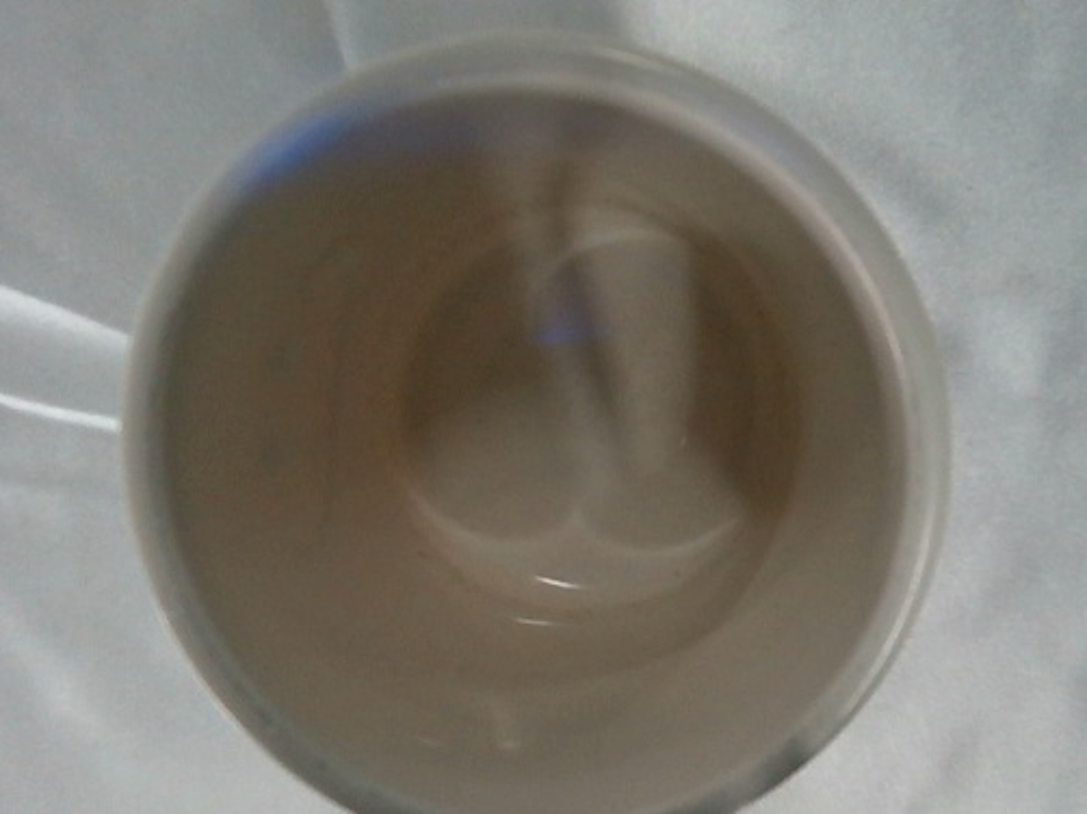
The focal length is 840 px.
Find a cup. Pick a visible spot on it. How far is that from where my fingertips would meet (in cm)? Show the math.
Where the fingertips would meet: pixel (575, 795), depth ≈ 16.4 cm
Cup: pixel (535, 421), depth ≈ 17.4 cm
Ahead = object depth − fingertip depth = 17.4 − 16.4 = 1.0 cm
Right of the fingertips ≈ -0.9 cm
Down from the fingertips ≈ -7.4 cm
Distance = √(ahead² + right² + down²) = √(1.0² + (-0.9)² + (-7.4)²) = 7.5 cm
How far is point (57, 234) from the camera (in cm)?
20.0
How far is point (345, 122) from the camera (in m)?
0.112
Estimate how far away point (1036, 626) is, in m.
0.215
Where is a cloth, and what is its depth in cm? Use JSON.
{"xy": [1075, 773], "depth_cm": 22.2}
